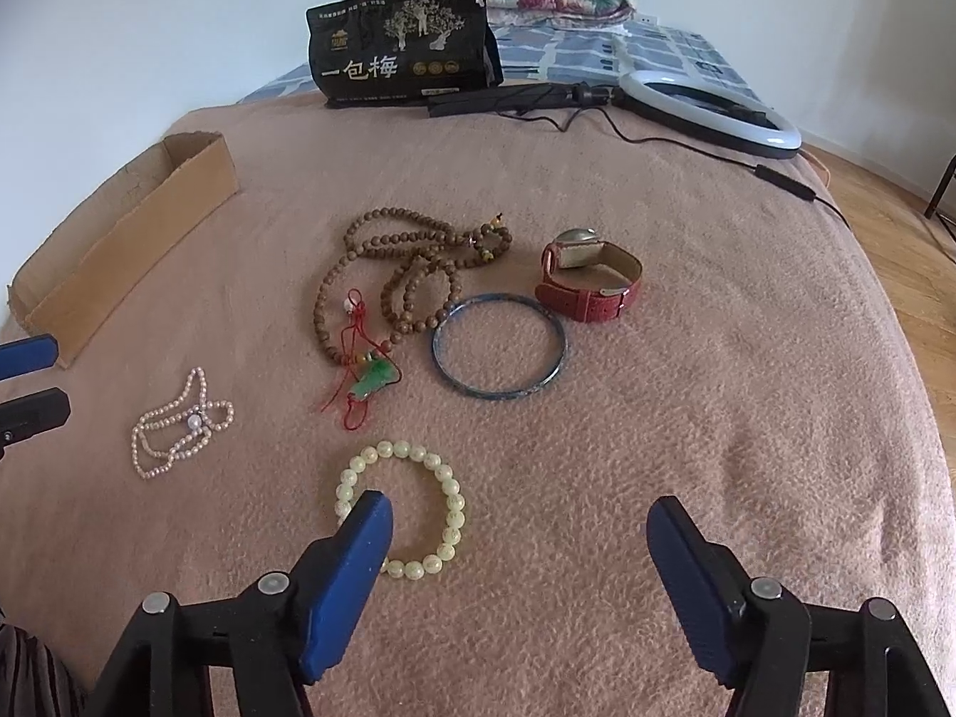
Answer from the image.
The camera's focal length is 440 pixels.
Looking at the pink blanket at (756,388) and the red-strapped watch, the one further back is the red-strapped watch.
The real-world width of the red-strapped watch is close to 60mm.
